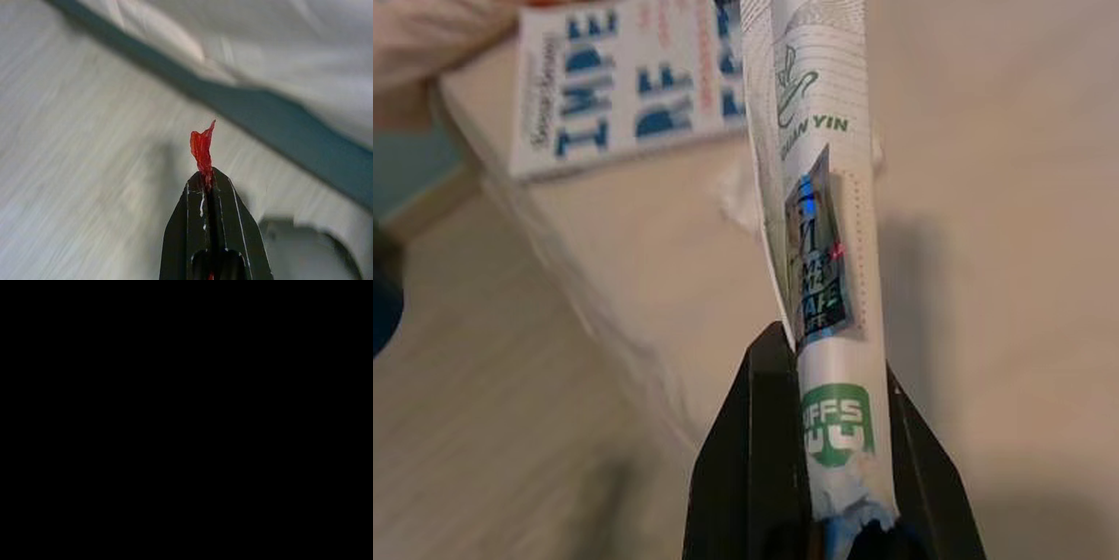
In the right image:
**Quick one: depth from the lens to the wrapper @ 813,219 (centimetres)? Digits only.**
8.0

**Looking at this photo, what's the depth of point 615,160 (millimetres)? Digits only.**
402

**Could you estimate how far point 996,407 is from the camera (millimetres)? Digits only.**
214

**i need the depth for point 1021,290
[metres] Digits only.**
0.243

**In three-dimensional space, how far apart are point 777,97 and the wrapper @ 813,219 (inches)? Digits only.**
1.1

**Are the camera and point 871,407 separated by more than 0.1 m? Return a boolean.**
False

